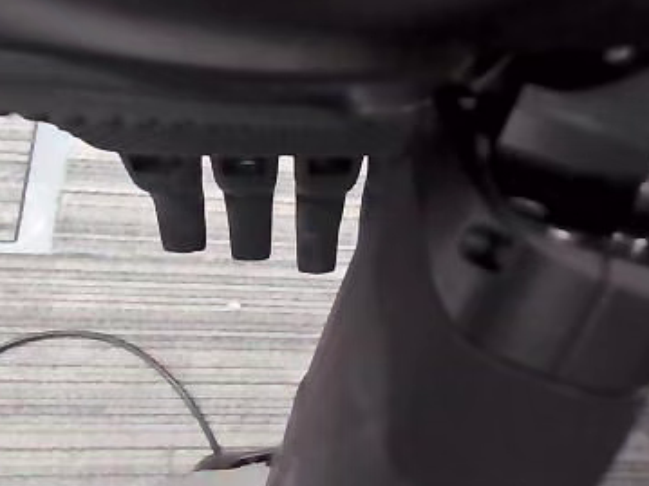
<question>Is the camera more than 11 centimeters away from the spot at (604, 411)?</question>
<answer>No</answer>
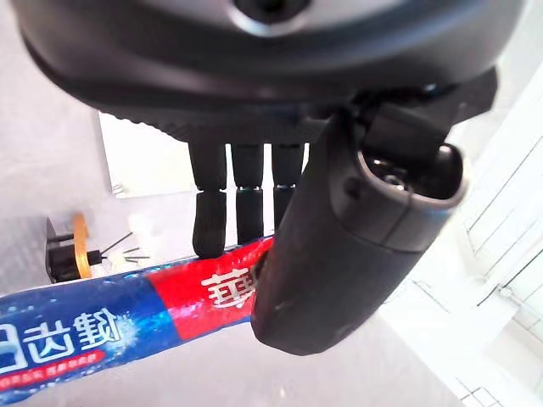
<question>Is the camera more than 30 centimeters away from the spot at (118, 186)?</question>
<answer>Yes</answer>
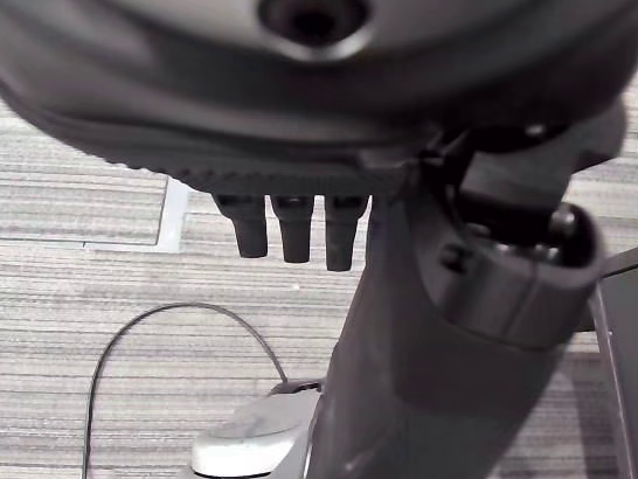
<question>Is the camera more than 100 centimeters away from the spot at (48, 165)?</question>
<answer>No</answer>
